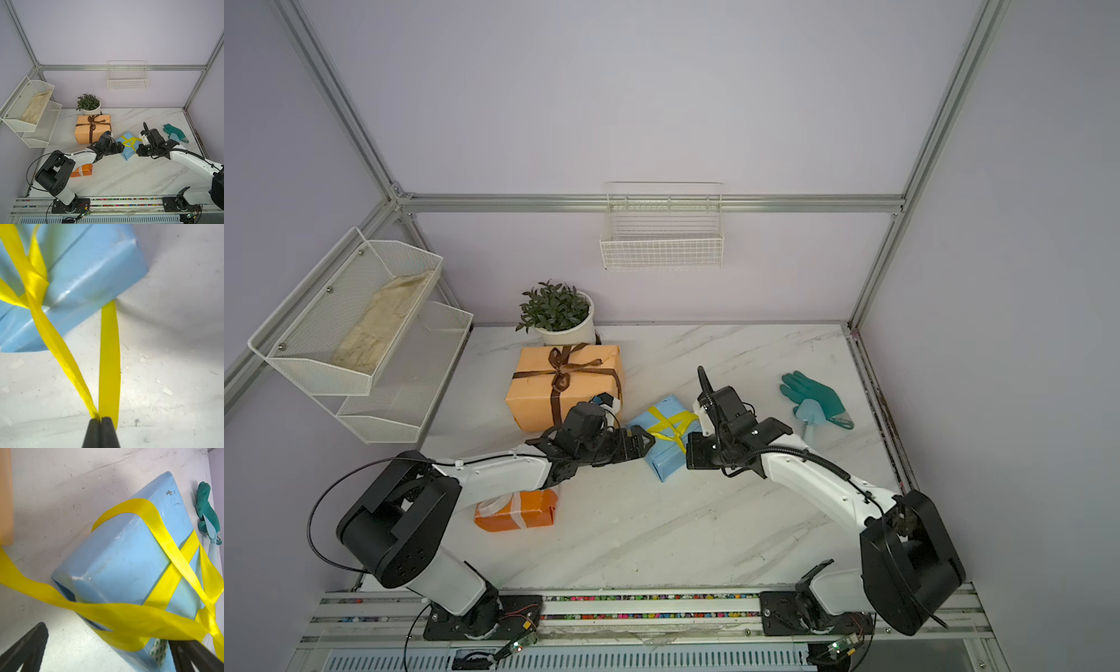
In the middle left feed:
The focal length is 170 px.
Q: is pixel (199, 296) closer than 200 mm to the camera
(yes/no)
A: Yes.
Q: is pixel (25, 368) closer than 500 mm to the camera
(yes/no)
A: Yes.
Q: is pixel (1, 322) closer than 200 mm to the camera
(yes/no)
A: Yes.
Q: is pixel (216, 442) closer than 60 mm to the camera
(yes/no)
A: No.
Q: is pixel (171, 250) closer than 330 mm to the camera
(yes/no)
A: Yes.
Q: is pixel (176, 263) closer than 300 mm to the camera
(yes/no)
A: Yes.
